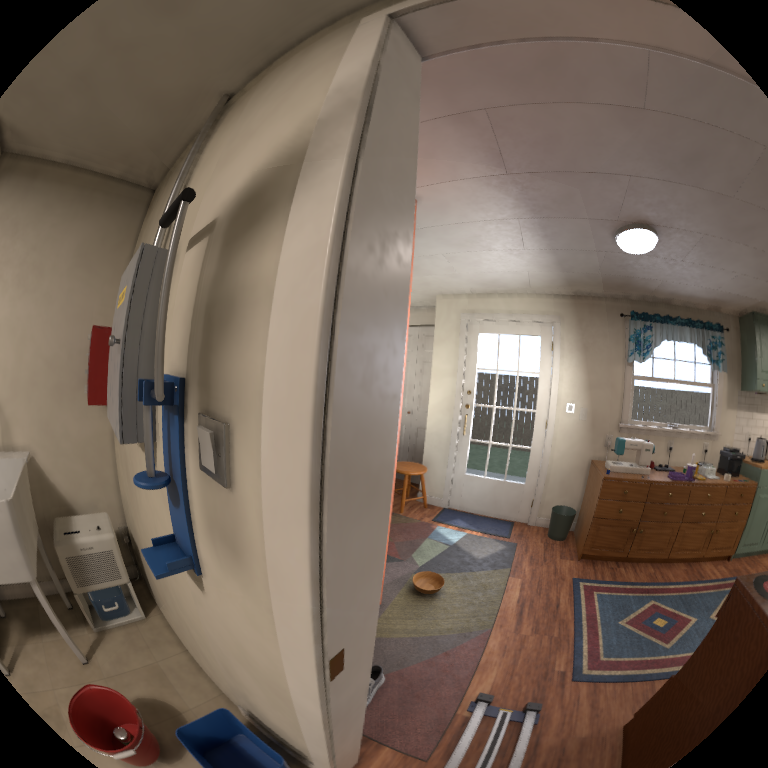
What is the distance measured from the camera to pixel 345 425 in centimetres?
24.7

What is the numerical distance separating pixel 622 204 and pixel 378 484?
5.516 feet

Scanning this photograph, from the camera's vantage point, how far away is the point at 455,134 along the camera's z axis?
2.655 feet

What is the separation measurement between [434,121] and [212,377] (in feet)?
3.743

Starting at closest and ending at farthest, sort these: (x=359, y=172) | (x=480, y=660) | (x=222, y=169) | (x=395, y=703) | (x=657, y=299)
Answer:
(x=359, y=172)
(x=222, y=169)
(x=395, y=703)
(x=480, y=660)
(x=657, y=299)

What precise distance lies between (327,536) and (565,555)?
8.434 feet

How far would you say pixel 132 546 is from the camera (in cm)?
104.9

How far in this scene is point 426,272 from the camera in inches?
95.40

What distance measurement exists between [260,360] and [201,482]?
0.812ft

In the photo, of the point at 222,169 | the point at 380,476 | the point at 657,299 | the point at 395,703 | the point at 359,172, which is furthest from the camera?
the point at 657,299

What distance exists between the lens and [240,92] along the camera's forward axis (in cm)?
53.0

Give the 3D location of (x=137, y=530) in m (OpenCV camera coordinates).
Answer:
(-1.079, 0.641, 0.817)

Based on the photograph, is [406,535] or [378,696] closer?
[378,696]

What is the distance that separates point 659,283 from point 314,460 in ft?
9.094

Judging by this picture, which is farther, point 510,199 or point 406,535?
point 406,535

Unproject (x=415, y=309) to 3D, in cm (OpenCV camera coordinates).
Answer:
(41.2, -97.4, 367.3)

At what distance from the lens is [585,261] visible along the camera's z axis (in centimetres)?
160.7

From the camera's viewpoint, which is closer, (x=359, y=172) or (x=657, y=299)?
(x=359, y=172)

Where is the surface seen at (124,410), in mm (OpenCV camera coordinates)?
(-549, 56, 435)

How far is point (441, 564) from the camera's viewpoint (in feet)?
6.000

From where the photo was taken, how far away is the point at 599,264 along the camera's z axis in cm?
158.0

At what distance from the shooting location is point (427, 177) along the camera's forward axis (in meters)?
1.127

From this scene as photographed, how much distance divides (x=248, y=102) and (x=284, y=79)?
0.172 meters
